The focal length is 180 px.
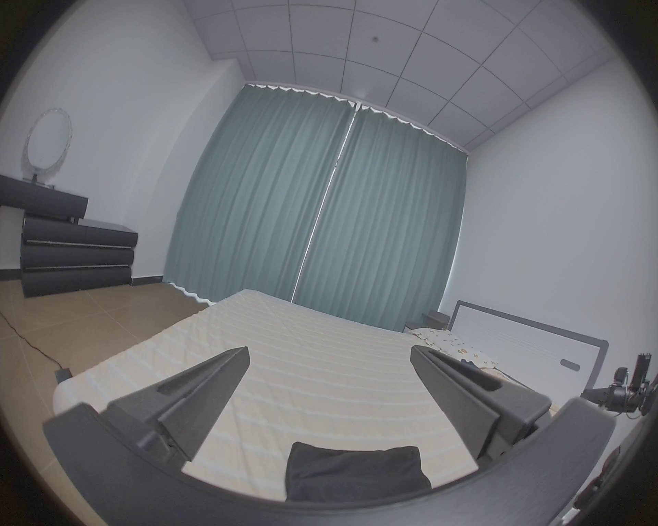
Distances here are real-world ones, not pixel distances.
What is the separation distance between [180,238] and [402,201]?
103.22 inches

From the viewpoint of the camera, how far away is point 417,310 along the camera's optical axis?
192.0 cm

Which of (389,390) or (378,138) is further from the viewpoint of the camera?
(378,138)

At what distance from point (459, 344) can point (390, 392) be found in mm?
1037

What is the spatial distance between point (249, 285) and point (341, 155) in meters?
1.748

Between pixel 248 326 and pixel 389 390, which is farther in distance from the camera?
pixel 248 326

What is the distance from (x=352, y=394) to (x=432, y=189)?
7.369ft

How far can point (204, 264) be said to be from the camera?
1.758m

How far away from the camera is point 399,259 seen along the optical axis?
1.872 meters

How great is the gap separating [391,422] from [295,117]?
2.704m

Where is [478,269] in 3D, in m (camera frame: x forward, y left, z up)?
(1.464, -1.517, -0.064)

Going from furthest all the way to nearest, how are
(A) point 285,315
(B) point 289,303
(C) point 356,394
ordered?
(B) point 289,303 → (A) point 285,315 → (C) point 356,394

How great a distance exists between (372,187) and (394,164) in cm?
43.4

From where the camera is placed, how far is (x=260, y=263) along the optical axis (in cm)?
179.9

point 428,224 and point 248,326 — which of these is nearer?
point 248,326

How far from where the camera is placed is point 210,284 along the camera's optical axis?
69.72 inches

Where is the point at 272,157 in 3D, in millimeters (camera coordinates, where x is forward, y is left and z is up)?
(1769, 628, 1191)

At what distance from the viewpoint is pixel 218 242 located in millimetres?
1762

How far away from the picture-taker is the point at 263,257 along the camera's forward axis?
5.903 ft

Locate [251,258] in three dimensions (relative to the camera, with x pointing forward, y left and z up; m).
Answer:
(1.792, 0.812, 0.048)

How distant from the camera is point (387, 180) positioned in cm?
185.0

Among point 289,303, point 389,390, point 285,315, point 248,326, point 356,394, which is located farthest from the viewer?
point 289,303

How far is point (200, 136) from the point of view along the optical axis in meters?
1.523
